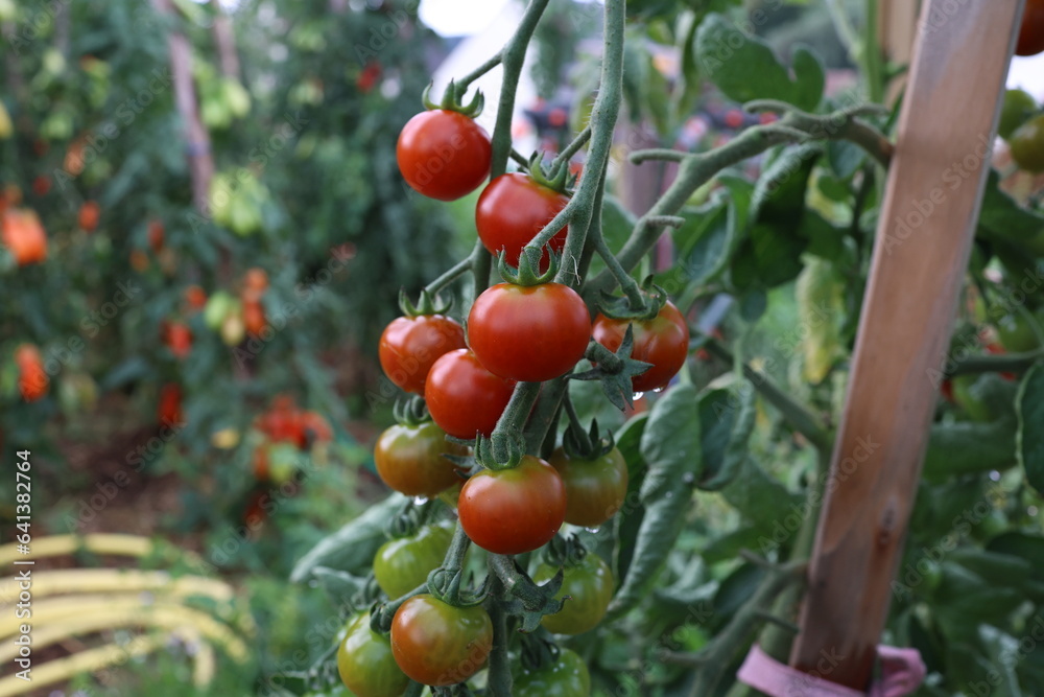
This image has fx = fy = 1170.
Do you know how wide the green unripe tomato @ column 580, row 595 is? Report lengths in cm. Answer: 2.4 cm
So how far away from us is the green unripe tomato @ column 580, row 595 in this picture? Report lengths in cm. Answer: 32.3 cm
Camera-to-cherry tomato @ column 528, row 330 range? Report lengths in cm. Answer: 27.6 cm
